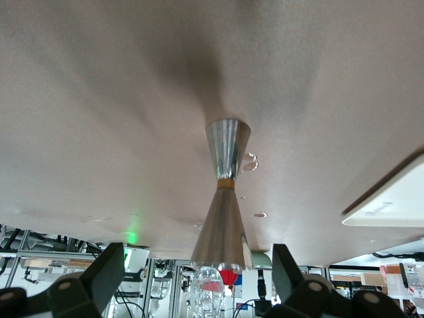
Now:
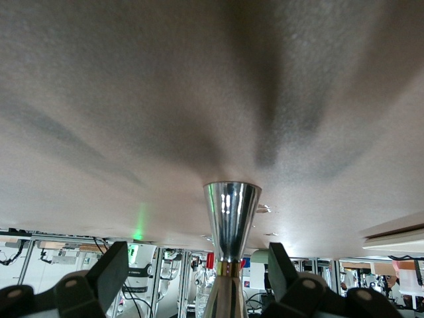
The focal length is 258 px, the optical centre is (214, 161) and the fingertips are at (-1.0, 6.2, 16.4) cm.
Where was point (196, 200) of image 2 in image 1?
[198, 151]
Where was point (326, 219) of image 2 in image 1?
[305, 178]
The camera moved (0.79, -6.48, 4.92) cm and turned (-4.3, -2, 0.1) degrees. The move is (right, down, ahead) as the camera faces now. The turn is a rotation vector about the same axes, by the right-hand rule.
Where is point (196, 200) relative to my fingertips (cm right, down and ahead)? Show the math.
In image 1: (198, 151)
Lens distortion: small
Without the rotation = (198, 151) rotated by (4.3, 2, -0.1) degrees = (207, 132)
Disparity in y = 132 - 200 = -68 px
Pixels from centre = 132 - 161 = -29 px
Depth = (focal length * move down - pixels from centre * move ahead) / disparity = (258 * (-6.48) - (-29) * 4.92) / (-68) = (-1671.84 - (-142.68)) / (-68) = -1529.16 / (-68) = 22.5 cm
Right of the camera = (x - centre x) * depth / focal length = (196 - 214) * 22.5 / 258 = -1.6 cm
Down from the camera = (y - centre y) * depth / focal length = (200 - 161) * 22.5 / 258 = 3.4 cm
Offset = (right, down, depth) - fingertips = (-1.6, 3.4, 22.5) - (-1.0, 6.2, 16.4) = (-0.6, -2.8, 6.1) cm
Between the fingers? no
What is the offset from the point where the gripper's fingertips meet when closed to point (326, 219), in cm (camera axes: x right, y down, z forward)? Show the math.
In image 1: (305, 178)
Lens distortion: small
Without the rotation = (305, 178) rotated by (4.3, 2, -0.1) degrees = (315, 159)
Disparity in y = 159 - 219 = -60 px
Pixels from centre = 159 - 161 = -2 px
Depth = (focal length * move down - pixels from centre * move ahead) / disparity = (258 * (-6.48) - (-2) * 4.92) / (-60) = (-1671.84 - (-9.84)) / (-60) = -1662 / (-60) = 27.7 cm
Right of the camera ~ 12.2 cm
Down from the camera ~ 6.3 cm
Offset = (right, down, depth) - fingertips = (12.2, 6.3, 27.7) - (-1.0, 6.2, 16.4) = (13.2, 0.1, 11.3) cm
Between the fingers? no
